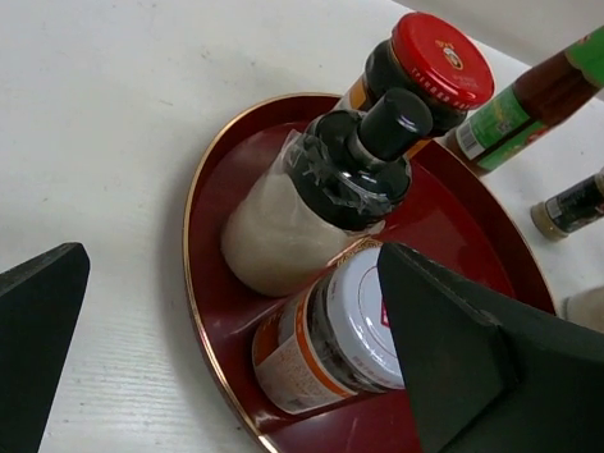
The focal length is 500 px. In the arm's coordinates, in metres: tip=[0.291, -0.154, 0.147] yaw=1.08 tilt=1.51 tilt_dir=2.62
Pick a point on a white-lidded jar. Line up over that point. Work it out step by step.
White-lidded jar: at (323, 348)
Going straight down, the gripper lands at: (116, 375)
Gap right in the image: about 0.071 m
Gap up in the image: about 0.001 m
Image right, in the arm's axes = (cos(yaw), sin(yaw)) = (cos(1.08), sin(1.08)) = (0.471, 0.882)
Image up, in the arm's axes = (-sin(yaw), cos(yaw)) = (-0.882, 0.471)
Move = gap right * image right + gap up * image up = 0.071 * (0.471, 0.882) + 0.001 * (-0.882, 0.471) = (0.033, 0.063) m
New position = tip + move = (0.291, -0.154) + (0.033, 0.063) = (0.324, -0.091) m
Distance to move = sqrt(0.033^2 + 0.063^2) = 0.071 m
Lined up to begin with (within 0.02 m)? 0.071 >= 0.02, so no
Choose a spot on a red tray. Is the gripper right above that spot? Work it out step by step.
Red tray: at (356, 451)
Going straight down, the gripper lands at: (116, 375)
Gap right in the image: about 0.138 m
Gap up in the image: about -0.026 m
Image right, in the arm's axes = (cos(yaw), sin(yaw)) = (cos(1.08), sin(1.08)) = (0.471, 0.882)
Image up, in the arm's axes = (-sin(yaw), cos(yaw)) = (-0.882, 0.471)
Move = gap right * image right + gap up * image up = 0.138 * (0.471, 0.882) + (-0.026) * (-0.882, 0.471) = (0.088, 0.109) m
New position = tip + move = (0.291, -0.154) + (0.088, 0.109) = (0.379, -0.045) m
Distance to move = sqrt(0.088^2 + 0.109^2) = 0.140 m
Lined up (within 0.02 m)? 0.140 >= 0.02, so no
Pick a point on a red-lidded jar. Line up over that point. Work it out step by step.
Red-lidded jar: at (428, 58)
Going straight down, the gripper lands at: (116, 375)
Gap right in the image: about 0.105 m
Gap up in the image: about 0.137 m
Image right, in the arm's axes = (cos(yaw), sin(yaw)) = (cos(1.08), sin(1.08)) = (0.471, 0.882)
Image up, in the arm's axes = (-sin(yaw), cos(yaw)) = (-0.882, 0.471)
Move = gap right * image right + gap up * image up = 0.105 * (0.471, 0.882) + 0.137 * (-0.882, 0.471) = (-0.071, 0.157) m
New position = tip + move = (0.291, -0.154) + (-0.071, 0.157) = (0.220, 0.003) m
Distance to move = sqrt((-0.071)^2 + 0.157^2) = 0.172 m
Lined up to begin with (within 0.02 m)? 0.172 >= 0.02, so no
